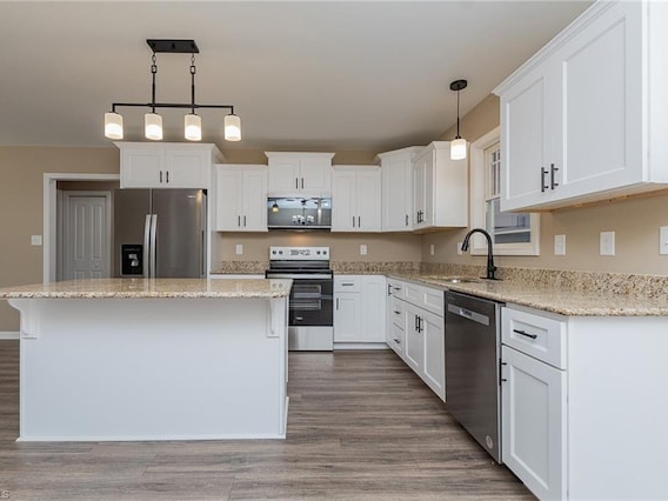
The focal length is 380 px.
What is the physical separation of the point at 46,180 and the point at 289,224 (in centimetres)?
305

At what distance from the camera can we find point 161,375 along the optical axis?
221cm

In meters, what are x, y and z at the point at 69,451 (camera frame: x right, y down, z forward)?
(-1.41, 1.07, 2.07)

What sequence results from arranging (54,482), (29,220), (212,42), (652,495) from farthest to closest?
(29,220) > (212,42) > (54,482) > (652,495)

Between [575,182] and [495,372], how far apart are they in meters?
0.95

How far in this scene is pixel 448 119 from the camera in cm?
380

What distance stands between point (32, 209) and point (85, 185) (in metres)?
1.30

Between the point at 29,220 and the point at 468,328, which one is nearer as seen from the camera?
the point at 468,328

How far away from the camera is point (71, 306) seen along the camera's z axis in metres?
2.17

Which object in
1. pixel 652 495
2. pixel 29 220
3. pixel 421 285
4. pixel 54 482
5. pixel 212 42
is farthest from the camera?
pixel 29 220

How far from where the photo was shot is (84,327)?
218 cm

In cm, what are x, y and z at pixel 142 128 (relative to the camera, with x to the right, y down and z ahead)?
(-204, -130, 411)

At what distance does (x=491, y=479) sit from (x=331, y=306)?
2.55 metres

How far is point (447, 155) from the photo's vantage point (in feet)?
12.1

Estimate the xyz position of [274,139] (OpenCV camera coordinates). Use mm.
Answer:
(-687, -1287, 4463)

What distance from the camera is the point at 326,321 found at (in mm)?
4184

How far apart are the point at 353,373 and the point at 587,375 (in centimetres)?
224

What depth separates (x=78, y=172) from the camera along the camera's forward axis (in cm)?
473

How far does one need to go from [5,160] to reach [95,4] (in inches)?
150

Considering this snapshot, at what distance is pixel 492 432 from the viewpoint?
188cm

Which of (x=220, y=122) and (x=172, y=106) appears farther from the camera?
(x=220, y=122)

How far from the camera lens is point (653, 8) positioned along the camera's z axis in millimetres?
1376

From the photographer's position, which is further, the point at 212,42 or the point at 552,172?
the point at 212,42
